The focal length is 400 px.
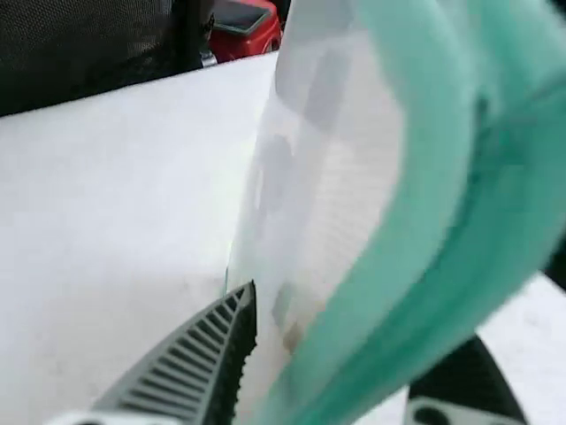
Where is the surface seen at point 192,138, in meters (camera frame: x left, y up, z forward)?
(0.061, 0.051, 0.296)

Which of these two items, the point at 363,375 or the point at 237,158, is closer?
the point at 363,375

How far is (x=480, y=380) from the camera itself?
8.0cm

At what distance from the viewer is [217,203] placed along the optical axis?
264 millimetres

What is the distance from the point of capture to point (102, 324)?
21.5cm

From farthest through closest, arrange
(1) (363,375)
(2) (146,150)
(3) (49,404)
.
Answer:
(2) (146,150) → (3) (49,404) → (1) (363,375)

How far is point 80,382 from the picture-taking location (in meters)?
0.197

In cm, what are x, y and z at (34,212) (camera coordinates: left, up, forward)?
(14.9, -0.3, 25.1)

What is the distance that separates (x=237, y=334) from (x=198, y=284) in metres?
0.137

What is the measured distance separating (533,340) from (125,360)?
0.226m

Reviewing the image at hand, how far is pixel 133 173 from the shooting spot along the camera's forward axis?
10.80 inches

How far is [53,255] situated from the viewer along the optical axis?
23.6cm

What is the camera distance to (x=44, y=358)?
0.203 m

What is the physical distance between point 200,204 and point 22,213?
10.8 centimetres

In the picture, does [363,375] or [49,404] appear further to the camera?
[49,404]

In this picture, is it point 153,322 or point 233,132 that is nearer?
point 153,322

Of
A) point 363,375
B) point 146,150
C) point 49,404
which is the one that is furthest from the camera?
point 146,150

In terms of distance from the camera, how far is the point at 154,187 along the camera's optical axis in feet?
0.884

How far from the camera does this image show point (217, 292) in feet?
0.752

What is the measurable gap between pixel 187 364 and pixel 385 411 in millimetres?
154

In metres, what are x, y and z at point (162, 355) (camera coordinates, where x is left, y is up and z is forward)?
(0.024, -0.032, 0.087)

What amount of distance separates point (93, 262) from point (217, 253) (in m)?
0.072

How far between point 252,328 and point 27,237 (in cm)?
19.2
